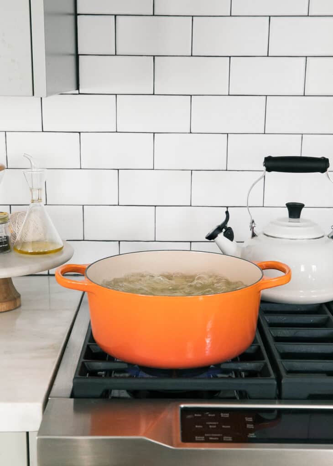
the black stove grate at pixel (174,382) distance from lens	119.4 centimeters.
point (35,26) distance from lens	130.4 centimeters.
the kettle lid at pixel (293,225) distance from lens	146.0 centimeters.
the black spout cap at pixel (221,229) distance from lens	149.2 centimeters.
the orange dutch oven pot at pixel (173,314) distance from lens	118.8 centimeters.
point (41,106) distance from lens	164.2 centimeters.
